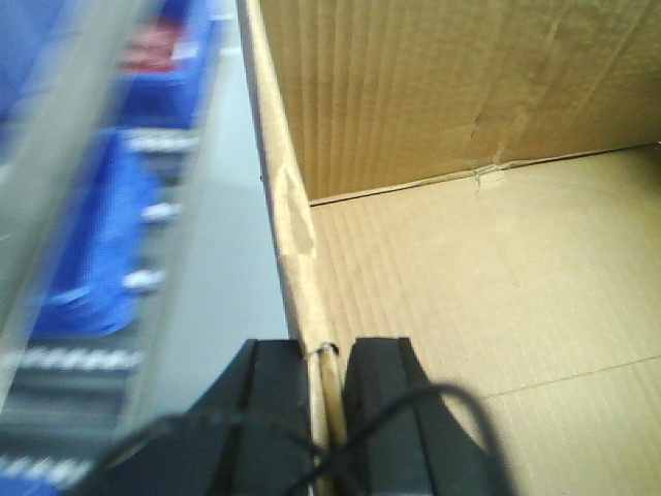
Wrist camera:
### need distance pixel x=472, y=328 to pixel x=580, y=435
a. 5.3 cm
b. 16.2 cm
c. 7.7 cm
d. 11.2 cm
c

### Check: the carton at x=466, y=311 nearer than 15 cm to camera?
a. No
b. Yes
a

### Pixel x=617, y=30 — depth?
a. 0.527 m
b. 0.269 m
b

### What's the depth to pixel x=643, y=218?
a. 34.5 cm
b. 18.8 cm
a

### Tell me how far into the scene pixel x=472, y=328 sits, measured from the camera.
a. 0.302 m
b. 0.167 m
a

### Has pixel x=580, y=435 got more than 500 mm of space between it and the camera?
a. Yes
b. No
b

